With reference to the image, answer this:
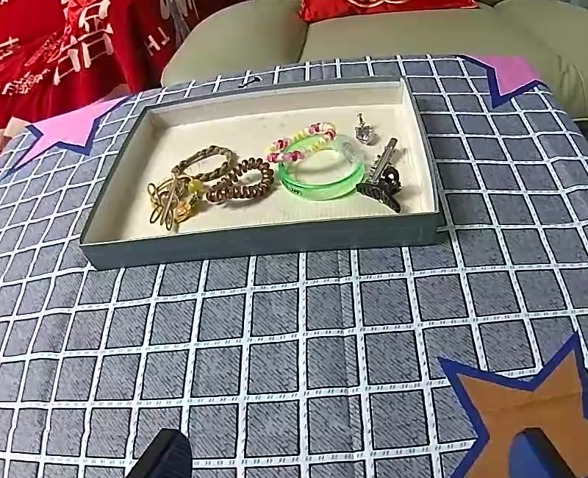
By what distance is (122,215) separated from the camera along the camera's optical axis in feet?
1.344

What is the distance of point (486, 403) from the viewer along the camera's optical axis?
248mm

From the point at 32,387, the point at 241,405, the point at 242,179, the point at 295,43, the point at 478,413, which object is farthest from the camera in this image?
the point at 295,43

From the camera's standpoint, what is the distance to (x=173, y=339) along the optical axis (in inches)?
12.39

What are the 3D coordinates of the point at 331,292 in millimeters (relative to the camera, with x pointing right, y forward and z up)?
(27, 320, -38)

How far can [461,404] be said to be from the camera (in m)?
0.250

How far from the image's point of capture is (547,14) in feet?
2.737

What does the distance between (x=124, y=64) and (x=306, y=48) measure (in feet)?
1.301

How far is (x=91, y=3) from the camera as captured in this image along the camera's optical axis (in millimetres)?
837

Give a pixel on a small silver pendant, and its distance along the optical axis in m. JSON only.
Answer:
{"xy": [362, 127], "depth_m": 0.436}

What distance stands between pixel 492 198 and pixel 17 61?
4.563 feet

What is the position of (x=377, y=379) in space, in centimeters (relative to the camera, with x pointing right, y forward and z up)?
(5.2, 27.1, -8.7)

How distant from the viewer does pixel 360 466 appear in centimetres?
23.5

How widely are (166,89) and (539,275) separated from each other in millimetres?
514

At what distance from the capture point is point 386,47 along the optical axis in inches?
31.63

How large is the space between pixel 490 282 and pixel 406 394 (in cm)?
10.9

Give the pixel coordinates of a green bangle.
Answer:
[322, 175]

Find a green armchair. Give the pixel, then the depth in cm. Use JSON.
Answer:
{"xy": [409, 34], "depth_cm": 83.3}

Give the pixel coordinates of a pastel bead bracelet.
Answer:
[302, 137]

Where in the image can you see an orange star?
(537, 418)

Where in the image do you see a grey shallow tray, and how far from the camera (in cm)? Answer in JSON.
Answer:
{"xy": [257, 245], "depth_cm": 34.4}

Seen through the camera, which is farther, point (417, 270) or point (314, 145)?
point (314, 145)

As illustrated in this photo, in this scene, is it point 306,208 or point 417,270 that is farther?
point 306,208
